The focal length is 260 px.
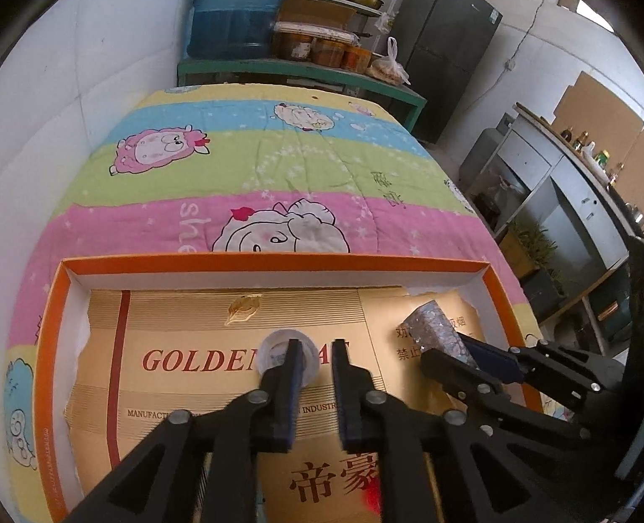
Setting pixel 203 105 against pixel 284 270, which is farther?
pixel 203 105

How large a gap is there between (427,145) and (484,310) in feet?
7.10

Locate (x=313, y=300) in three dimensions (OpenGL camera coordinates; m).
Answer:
(-0.005, -0.023, -0.153)

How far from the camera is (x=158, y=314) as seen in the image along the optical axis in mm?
121

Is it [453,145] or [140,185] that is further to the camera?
[453,145]

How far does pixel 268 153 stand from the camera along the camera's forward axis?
248mm

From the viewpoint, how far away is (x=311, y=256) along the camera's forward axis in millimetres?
135

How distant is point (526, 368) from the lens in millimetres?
106

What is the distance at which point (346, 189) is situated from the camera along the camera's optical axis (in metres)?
0.24

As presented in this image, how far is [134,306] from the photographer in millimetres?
119

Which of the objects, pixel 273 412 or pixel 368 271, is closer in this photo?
pixel 273 412

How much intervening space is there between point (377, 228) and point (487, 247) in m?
0.15

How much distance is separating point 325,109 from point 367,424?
0.44 meters

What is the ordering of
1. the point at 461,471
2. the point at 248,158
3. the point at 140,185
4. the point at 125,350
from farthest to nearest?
the point at 248,158 > the point at 140,185 > the point at 125,350 > the point at 461,471

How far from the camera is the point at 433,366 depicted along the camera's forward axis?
0.424 ft

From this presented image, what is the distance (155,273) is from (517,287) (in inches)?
13.34

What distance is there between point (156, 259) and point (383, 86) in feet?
2.83

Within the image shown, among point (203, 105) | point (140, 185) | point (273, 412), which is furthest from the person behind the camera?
point (203, 105)

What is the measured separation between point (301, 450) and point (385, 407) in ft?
0.19

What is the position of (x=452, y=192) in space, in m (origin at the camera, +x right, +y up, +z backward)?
(0.179, 0.098, -0.315)

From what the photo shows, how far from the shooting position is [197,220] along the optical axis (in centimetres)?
17.1

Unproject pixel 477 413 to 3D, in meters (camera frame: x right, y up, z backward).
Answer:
(0.070, -0.066, -0.083)

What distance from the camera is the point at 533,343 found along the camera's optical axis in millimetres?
190
